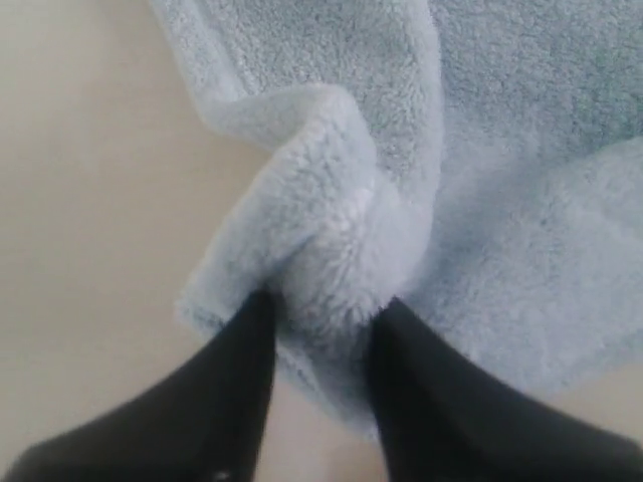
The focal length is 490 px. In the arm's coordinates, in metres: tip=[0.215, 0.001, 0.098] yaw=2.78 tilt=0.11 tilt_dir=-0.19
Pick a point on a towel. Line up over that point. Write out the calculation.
Towel: pixel (454, 141)
Spot straight below the gripper: (326, 350)
Gap right in the picture ≈ 0.041 m
Gap up in the picture ≈ 0.030 m
Picture right, in the arm's axes = (cos(yaw), sin(yaw)) = (cos(2.78), sin(2.78)) = (-0.935, 0.354)
Picture up, in the arm's axes = (-sin(yaw), cos(yaw)) = (-0.354, -0.935)
Move = gap right * picture right + gap up * picture up = 0.041 * (-0.935, 0.354) + 0.030 * (-0.354, -0.935) = (-0.049, -0.014) m
New position = tip + move = (0.215, 0.001) + (-0.049, -0.014) = (0.166, -0.013) m
Length of the move = sqrt((-0.049)^2 + (-0.014)^2) = 0.051 m
Lined up already (within 0.02 m)? 0.051 >= 0.02, so no
